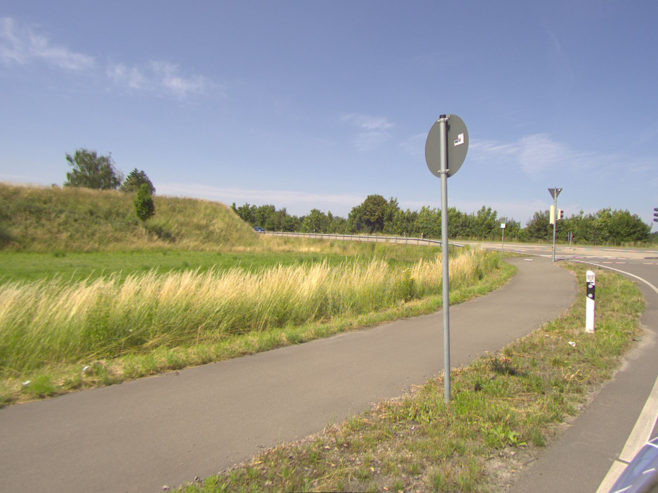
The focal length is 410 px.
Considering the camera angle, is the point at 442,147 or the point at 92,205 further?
the point at 92,205

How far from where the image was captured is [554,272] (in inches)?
783

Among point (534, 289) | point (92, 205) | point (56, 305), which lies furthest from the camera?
point (92, 205)

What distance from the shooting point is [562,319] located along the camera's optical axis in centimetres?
844

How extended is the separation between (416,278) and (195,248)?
40.5 metres

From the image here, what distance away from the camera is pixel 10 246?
33358mm

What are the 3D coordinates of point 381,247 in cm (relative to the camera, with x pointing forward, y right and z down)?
(4833, 626, 12)

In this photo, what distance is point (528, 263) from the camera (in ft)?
79.8

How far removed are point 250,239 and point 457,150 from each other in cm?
5764

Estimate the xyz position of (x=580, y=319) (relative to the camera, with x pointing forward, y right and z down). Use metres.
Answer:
(8.46, 5.23, 1.45)

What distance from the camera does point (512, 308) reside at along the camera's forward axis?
10293 mm

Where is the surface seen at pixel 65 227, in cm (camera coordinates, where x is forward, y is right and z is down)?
(3944, -2531, -178)

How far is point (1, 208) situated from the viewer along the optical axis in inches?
1432

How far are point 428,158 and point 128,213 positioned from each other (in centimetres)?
4923

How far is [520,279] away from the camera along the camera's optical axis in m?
17.2

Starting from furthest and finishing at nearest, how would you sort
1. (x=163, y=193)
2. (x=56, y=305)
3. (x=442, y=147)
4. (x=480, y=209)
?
(x=480, y=209) → (x=163, y=193) → (x=56, y=305) → (x=442, y=147)

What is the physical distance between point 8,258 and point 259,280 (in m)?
29.2

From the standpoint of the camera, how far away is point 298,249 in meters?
56.8

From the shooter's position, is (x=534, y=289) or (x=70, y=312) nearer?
(x=70, y=312)

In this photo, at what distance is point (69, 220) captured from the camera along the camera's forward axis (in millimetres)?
39765

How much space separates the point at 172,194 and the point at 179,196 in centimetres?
129

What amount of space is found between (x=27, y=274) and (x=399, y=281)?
1710 centimetres

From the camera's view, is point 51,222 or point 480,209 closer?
point 51,222
